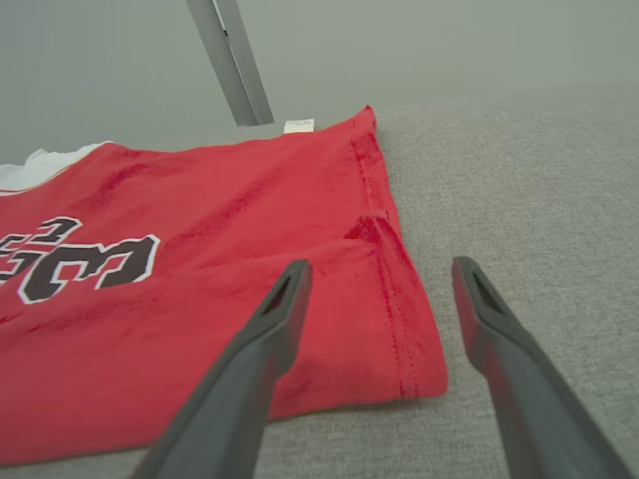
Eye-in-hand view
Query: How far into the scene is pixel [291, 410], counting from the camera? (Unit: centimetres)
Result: 13.9 cm
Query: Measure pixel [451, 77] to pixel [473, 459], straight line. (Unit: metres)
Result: 0.647 m
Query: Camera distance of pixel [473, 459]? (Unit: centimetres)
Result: 11.6 cm
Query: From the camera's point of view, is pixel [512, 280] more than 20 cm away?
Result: No
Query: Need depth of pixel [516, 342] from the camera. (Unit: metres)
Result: 0.072 m
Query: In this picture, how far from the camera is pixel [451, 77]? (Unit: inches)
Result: 24.1 in
